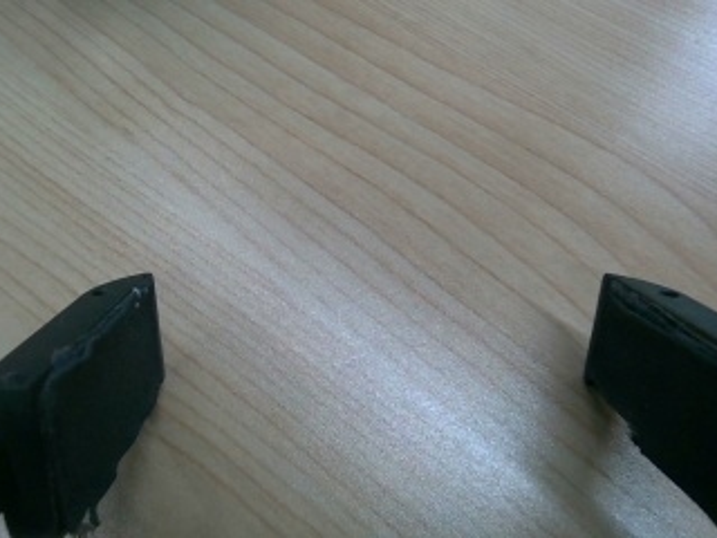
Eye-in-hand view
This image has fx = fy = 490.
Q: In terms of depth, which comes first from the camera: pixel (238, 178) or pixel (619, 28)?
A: pixel (238, 178)
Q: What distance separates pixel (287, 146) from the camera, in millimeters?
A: 127
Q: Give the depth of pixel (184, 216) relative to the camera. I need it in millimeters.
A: 116
